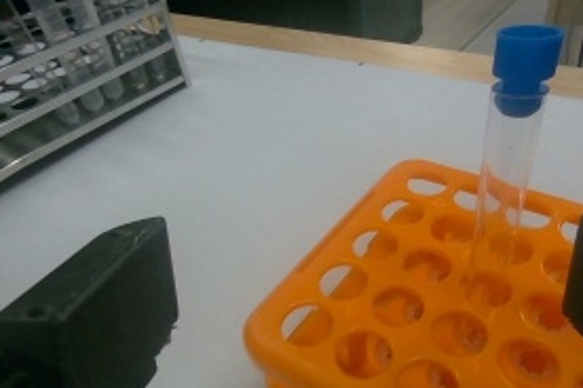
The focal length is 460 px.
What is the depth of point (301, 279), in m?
0.171
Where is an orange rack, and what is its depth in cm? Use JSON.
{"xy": [455, 384], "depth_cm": 13.6}
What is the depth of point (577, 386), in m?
0.130
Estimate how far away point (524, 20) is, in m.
2.314
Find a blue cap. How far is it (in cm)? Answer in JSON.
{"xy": [529, 43], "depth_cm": 11.1}
